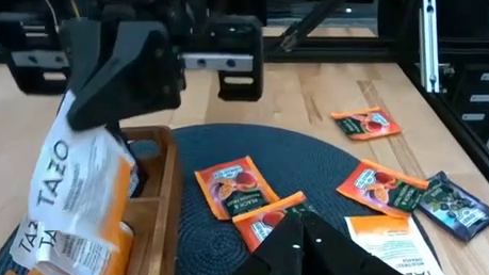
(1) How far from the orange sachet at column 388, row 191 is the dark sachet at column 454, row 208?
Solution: Close to 66mm.
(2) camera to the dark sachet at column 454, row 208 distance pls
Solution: It's roughly 343mm from the lens.
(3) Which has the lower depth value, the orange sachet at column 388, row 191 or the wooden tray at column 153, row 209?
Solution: The wooden tray sits closer.
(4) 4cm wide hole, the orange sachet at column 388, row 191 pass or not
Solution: no
